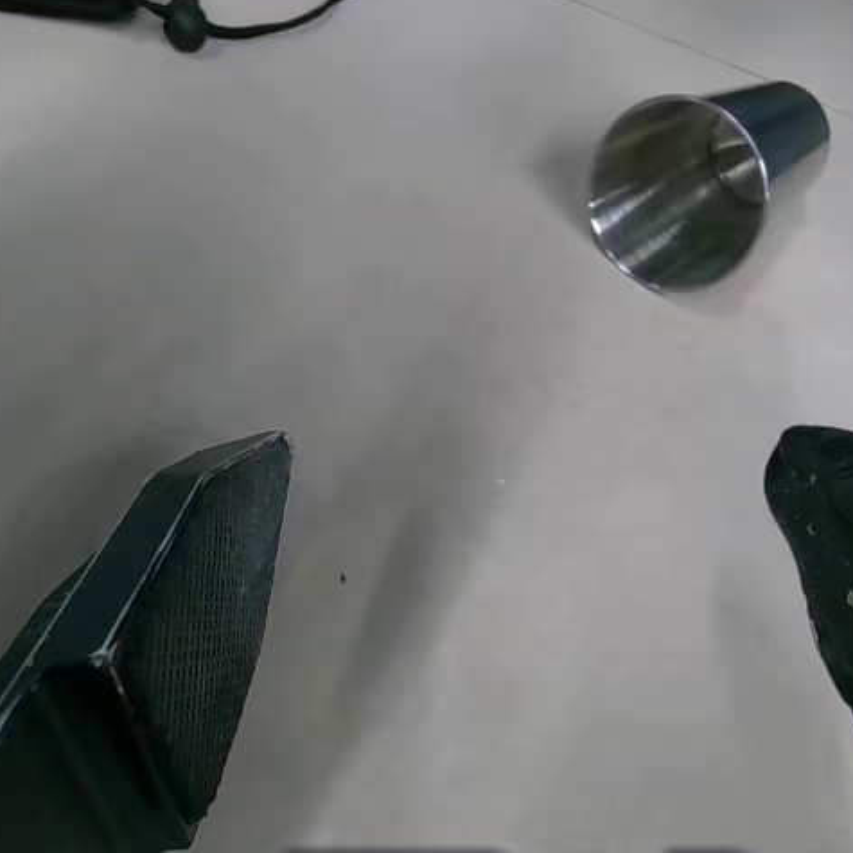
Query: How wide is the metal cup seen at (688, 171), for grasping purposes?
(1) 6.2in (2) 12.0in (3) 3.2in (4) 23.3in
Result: 3
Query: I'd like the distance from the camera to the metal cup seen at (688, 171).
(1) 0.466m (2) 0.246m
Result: 2
